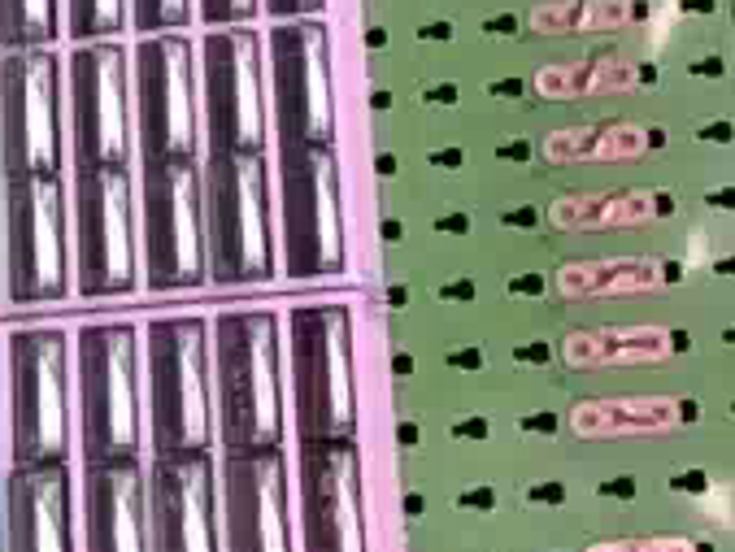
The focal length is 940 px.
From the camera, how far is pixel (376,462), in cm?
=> 56.5cm
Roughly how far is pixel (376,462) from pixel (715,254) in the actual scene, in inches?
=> 11.4in
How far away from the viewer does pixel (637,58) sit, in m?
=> 0.687m
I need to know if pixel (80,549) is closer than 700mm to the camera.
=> yes
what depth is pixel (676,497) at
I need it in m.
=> 0.646m
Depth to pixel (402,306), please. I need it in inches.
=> 27.1in
